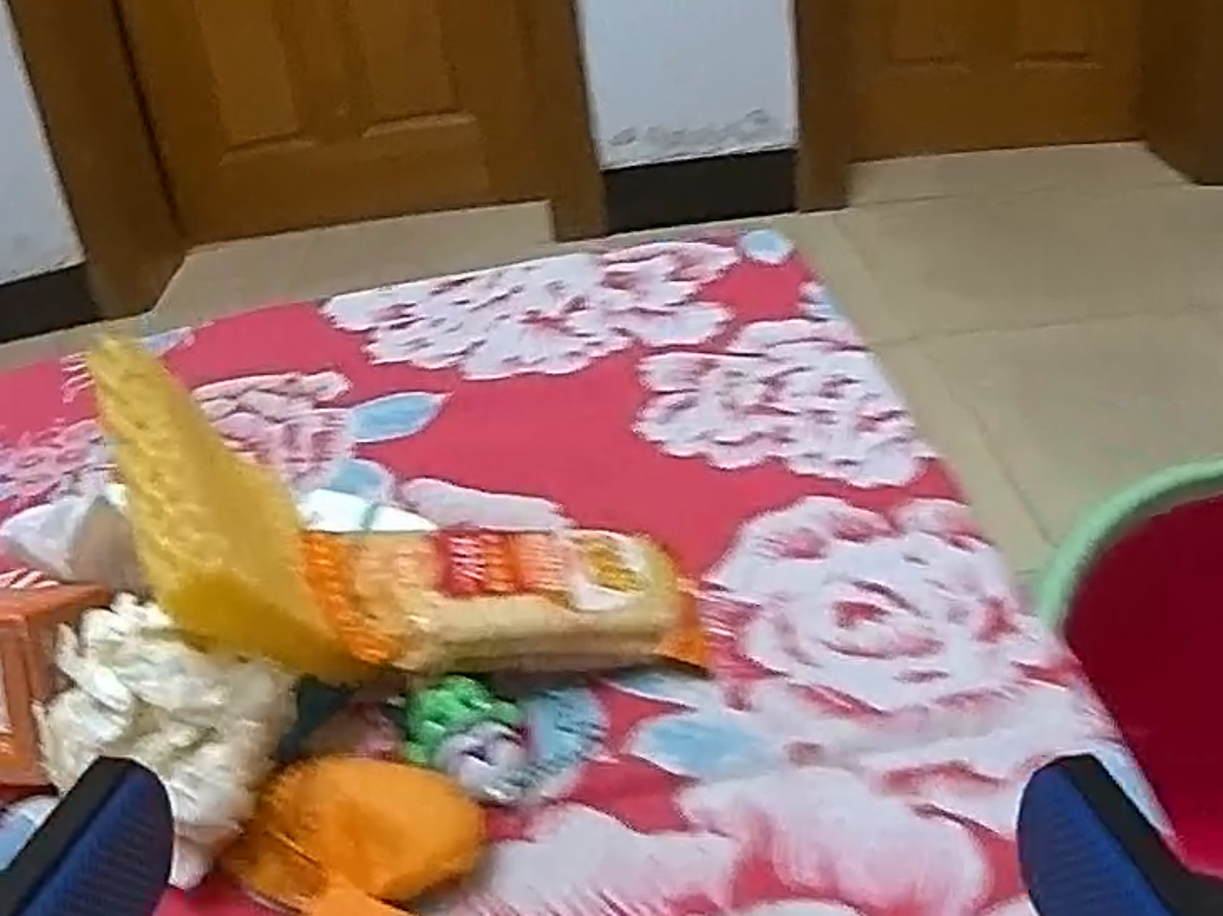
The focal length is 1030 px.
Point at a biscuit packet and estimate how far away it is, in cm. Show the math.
Location: (461, 596)
Edge pixels: (504, 530), (505, 671)
Size in the image = √((505 - 504)² + (671 - 530)²) = 141 px
Actual size ≈ 3.7 cm
Distance = focal length × actual size / size in the image = 1030 × 3.7 / 141 = 27.0 cm
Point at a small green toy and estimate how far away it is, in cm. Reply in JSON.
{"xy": [461, 725], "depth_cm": 24.1}
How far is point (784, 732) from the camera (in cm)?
24.7
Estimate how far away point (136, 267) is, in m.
1.849
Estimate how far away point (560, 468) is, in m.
0.351
